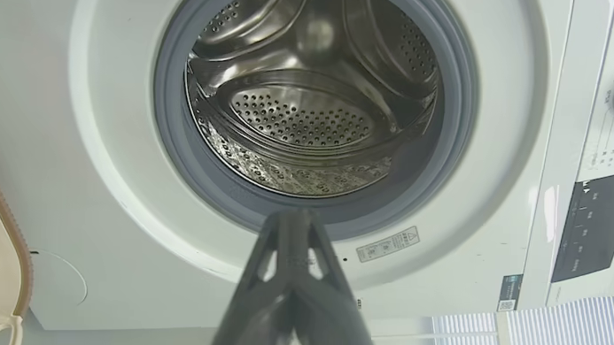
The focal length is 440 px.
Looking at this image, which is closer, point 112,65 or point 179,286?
point 112,65

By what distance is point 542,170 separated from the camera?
47.2cm

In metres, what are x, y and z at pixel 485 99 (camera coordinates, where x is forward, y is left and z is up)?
(0.448, -0.184, 0.076)

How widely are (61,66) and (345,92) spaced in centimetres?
51.0

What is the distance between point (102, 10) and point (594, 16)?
46.7cm

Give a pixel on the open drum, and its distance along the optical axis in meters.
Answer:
[309,95], 0.829 meters

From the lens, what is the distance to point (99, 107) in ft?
1.571

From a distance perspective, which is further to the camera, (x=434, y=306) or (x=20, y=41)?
(x=434, y=306)

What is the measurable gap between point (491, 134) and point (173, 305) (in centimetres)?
47.0

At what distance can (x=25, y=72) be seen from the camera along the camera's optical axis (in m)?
0.449

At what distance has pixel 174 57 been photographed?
45.0 centimetres

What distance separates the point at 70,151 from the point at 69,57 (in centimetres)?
11.0

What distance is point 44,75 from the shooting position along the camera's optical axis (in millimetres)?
448

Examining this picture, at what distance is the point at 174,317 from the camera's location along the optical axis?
2.017 feet

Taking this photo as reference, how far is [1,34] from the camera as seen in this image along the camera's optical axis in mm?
431

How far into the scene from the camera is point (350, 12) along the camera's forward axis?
0.756 meters

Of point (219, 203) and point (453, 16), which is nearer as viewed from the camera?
point (453, 16)

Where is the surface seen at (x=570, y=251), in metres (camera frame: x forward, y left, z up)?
(0.534, -0.331, -0.099)
